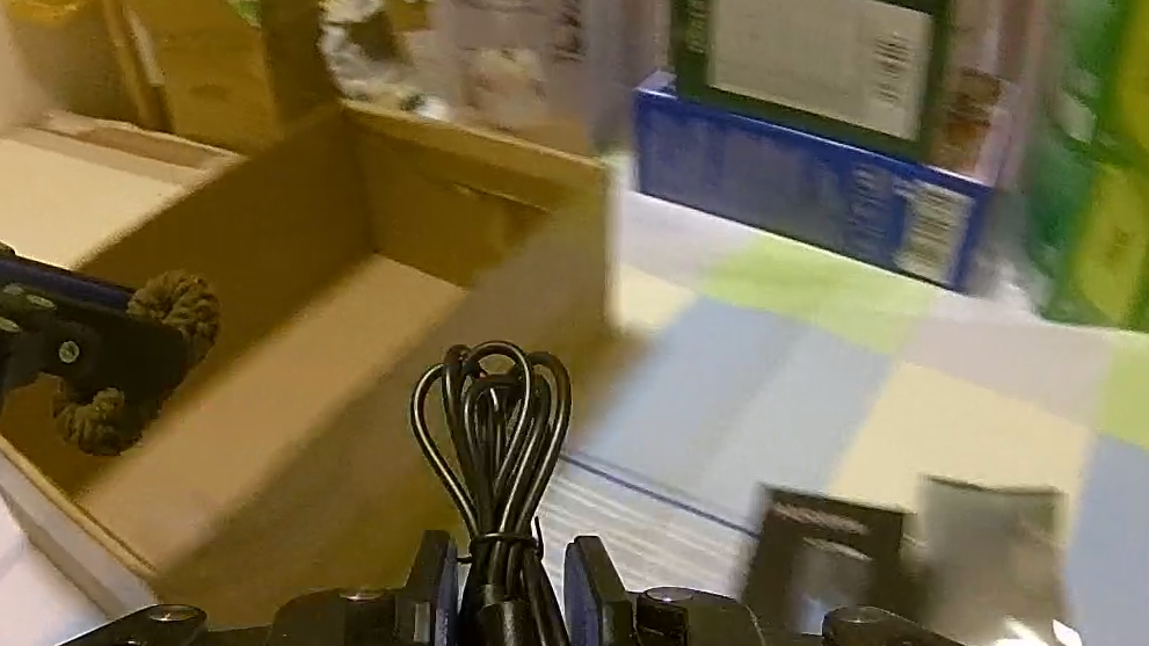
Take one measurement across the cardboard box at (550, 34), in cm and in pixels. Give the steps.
Physical span ~ 16.0 cm
Edges: (436, 41), (622, 31)
Apparent span = sqrt((622 - 436)**2 + (41 - 31)**2) = 186 px
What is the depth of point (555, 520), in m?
0.459
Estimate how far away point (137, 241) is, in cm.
47.1
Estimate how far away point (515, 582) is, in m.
0.130
